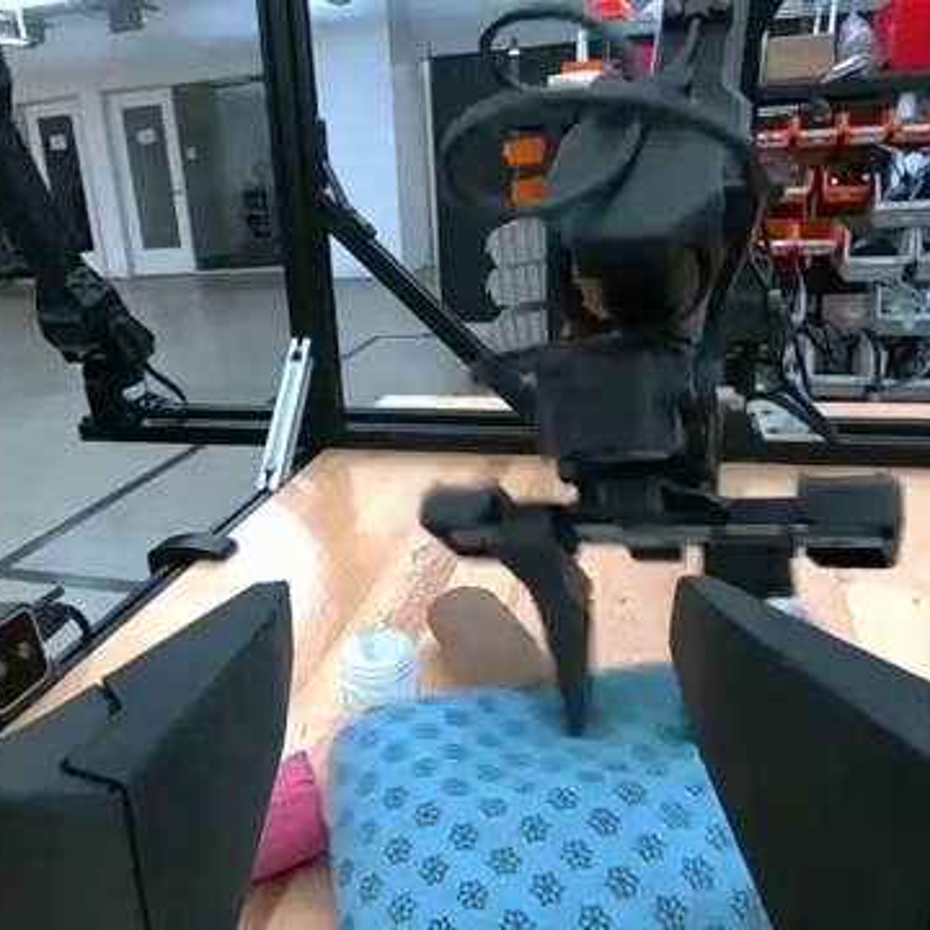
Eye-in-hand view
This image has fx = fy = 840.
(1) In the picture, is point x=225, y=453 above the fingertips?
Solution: Yes.
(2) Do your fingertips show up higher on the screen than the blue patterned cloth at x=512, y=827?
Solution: Yes.
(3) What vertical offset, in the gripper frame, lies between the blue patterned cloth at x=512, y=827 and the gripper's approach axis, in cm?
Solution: Down: 14.9 centimetres.
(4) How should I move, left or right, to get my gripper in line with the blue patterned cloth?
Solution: Right.
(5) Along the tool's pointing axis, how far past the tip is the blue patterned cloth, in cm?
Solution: 11.6 centimetres.
